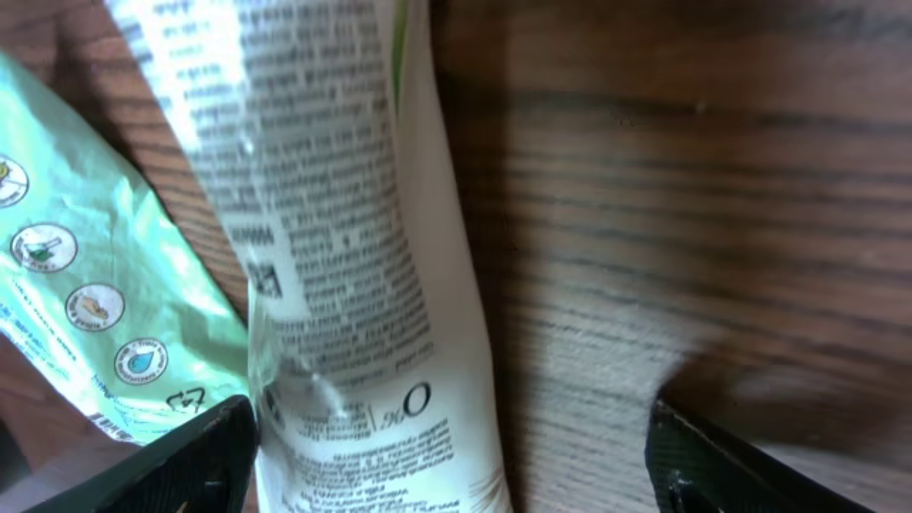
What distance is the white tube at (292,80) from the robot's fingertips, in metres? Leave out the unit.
0.071
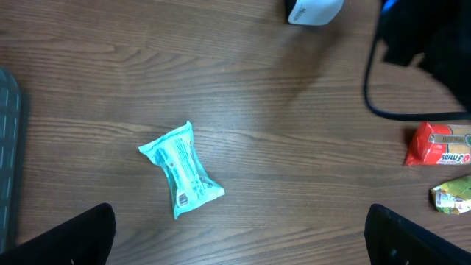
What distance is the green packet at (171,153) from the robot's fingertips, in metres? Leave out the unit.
0.272
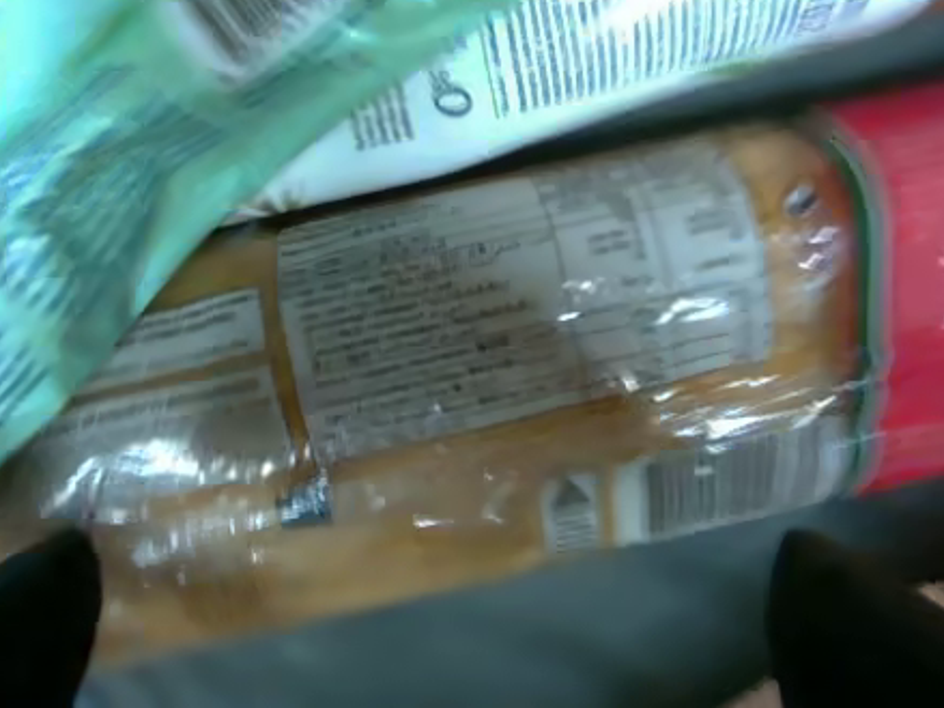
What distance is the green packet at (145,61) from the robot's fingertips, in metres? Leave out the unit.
0.078
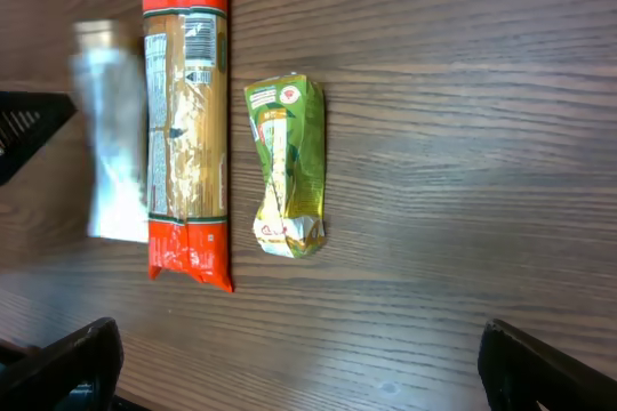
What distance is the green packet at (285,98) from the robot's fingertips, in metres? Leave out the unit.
0.212
